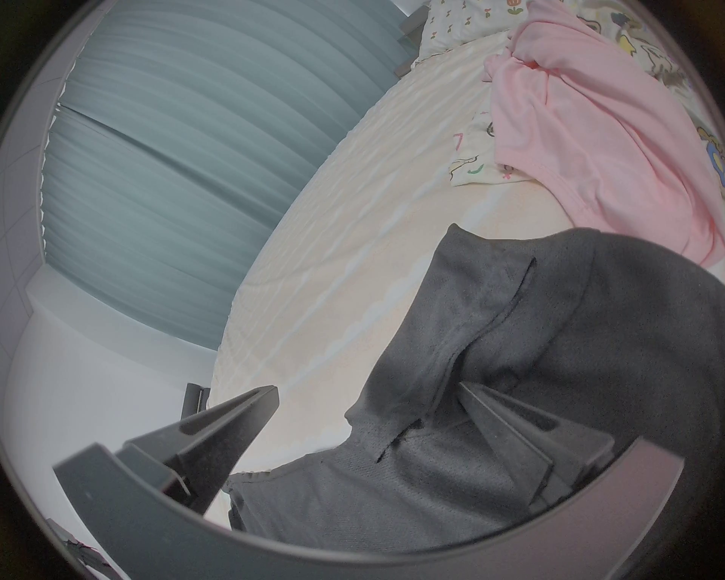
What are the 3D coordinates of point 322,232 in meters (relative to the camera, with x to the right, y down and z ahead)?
(-0.072, -0.105, 0.345)

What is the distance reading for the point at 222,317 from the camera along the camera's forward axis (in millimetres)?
1674

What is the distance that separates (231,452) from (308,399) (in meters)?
0.141

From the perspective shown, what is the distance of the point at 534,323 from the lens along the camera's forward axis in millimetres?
69

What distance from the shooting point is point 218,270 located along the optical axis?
1353 millimetres

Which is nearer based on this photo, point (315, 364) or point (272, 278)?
point (315, 364)

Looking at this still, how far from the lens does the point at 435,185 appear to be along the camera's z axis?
0.171m

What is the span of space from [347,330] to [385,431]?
9.7 centimetres

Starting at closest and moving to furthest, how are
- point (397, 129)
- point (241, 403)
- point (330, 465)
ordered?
point (241, 403), point (330, 465), point (397, 129)

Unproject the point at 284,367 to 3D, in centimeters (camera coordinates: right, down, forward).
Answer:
(-10.3, 10.4, 24.3)

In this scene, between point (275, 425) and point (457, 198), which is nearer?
point (457, 198)

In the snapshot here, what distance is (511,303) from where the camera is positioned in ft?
0.262

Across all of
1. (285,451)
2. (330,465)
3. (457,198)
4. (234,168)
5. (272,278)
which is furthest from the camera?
(234,168)

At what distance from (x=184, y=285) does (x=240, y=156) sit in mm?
1186

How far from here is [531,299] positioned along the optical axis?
7.3 cm

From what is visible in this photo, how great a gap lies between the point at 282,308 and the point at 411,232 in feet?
0.869

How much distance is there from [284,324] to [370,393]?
22.5 cm

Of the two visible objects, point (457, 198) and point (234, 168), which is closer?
point (457, 198)

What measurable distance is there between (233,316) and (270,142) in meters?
0.996

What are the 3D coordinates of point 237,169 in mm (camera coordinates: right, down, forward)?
(-755, -735, 949)

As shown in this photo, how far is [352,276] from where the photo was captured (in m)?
0.212

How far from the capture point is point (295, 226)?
0.550 m

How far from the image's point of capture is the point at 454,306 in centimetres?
10.7
